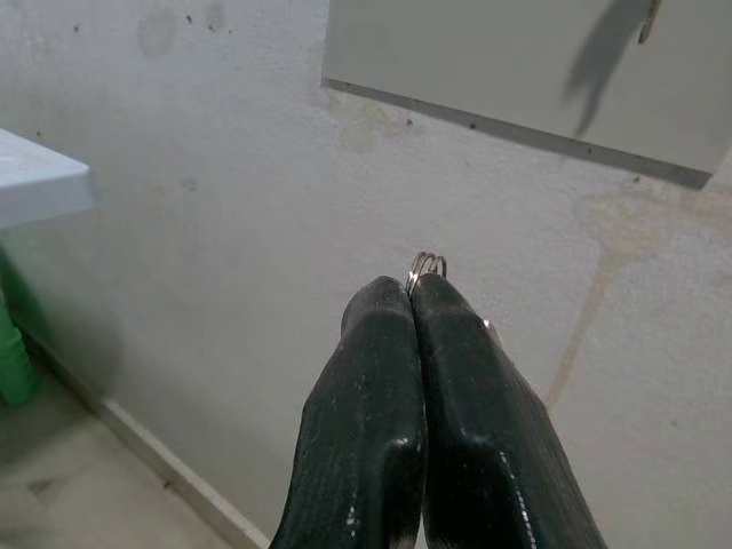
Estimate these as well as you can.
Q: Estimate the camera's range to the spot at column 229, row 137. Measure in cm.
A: 49.8 cm.
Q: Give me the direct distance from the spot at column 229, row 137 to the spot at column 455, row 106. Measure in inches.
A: 10.4 in.
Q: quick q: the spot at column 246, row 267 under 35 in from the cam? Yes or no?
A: Yes.
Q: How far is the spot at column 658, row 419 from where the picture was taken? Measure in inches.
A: 13.2 in.
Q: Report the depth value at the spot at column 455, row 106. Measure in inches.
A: 13.5 in.
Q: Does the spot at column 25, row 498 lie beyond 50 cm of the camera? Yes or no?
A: Yes.
